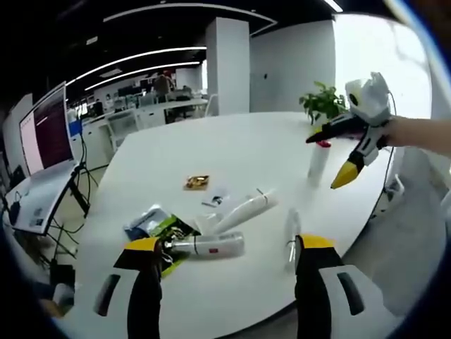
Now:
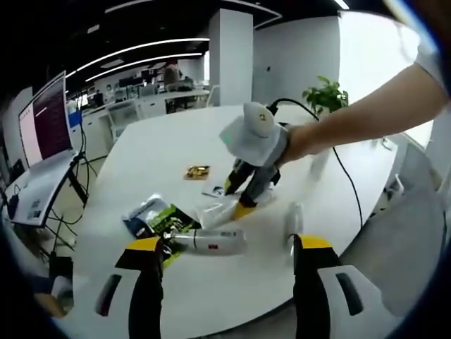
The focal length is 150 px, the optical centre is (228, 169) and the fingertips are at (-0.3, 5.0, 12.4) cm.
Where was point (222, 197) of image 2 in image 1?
[221, 206]
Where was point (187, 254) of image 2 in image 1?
[188, 261]
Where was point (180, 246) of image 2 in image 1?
[181, 254]
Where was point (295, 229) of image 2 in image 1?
[293, 235]
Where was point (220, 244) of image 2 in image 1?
[221, 247]
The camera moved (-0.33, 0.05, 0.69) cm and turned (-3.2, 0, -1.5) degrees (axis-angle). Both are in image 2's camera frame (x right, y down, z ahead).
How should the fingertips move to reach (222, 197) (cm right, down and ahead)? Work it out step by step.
Same point in image 1: (221, 206)
Lens distortion: small
Corrected for the turn = (221, 206) rotated by (3.2, 0, 1.5) degrees = (220, 197)
Parallax in x = 220 - 222 = -2 px, too small to triangulate
Estimated depth ≈ 32.6 cm
Right of the camera = (x - centre x) × depth / focal length = (222 - 228) × 32.6 / 150 = -1.3 cm
Down from the camera = (y - centre y) × depth / focal length = (197 - 169) × 32.6 / 150 = 6.1 cm
Offset = (right, down, depth) - fingertips = (-1.3, 6.1, 32.6) - (-0.3, 5.0, 12.4) = (-1.0, 1.1, 20.2) cm
Between the fingers? no
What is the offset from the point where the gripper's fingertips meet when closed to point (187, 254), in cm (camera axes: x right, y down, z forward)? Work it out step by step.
Same point in image 1: (188, 261)
Lens distortion: too large to triangulate
Estimated depth ≈ 21.9 cm
Right of the camera ≈ -7.1 cm
Down from the camera ≈ 14.5 cm
Offset = (right, down, depth) - fingertips = (-7.1, 14.5, 21.9) - (-0.3, 5.0, 12.4) = (-6.8, 9.5, 9.5) cm
Between the fingers? no
